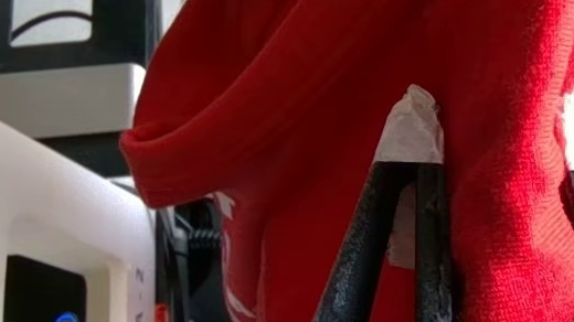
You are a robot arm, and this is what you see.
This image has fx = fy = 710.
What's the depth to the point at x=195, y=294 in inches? 30.1 inches
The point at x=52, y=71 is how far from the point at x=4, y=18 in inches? 2.6 inches
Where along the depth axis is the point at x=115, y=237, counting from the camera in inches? 18.9 inches
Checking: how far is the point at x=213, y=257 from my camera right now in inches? 30.5 inches
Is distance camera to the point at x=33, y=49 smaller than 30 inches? yep
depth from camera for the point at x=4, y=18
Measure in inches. 23.3 inches
